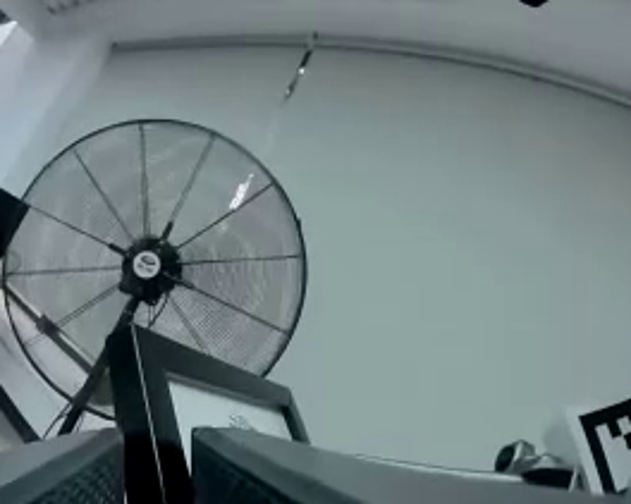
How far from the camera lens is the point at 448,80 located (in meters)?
1.709

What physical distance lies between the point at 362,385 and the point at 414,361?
202mm

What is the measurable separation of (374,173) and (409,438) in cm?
102.8

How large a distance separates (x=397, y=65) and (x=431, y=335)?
4.165 ft

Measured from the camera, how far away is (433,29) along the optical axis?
169.5cm

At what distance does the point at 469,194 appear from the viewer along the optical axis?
1511mm

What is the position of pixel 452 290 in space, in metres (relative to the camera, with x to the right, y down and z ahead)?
(0.506, 0.136, 1.400)

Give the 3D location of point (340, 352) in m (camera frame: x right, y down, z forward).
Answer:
(0.104, 0.368, 1.379)

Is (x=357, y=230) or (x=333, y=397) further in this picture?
(x=357, y=230)

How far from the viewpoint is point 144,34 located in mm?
2268

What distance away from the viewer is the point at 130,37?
91.39 inches

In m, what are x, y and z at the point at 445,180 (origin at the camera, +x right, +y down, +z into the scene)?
(0.537, -0.283, 1.548)

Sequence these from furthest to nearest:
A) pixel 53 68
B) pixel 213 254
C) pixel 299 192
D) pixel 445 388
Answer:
pixel 53 68 > pixel 299 192 > pixel 445 388 > pixel 213 254

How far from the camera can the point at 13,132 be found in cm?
207.3

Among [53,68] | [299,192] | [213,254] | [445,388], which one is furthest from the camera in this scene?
[53,68]

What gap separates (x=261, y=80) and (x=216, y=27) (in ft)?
1.963

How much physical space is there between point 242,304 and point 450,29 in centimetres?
165.8

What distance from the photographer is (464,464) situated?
119.0cm

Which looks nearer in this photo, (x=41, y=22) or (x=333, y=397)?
(x=333, y=397)

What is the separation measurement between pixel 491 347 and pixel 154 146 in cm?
127.6

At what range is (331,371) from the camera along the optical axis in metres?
1.362

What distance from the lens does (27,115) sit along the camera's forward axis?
6.887 feet

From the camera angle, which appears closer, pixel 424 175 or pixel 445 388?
pixel 445 388
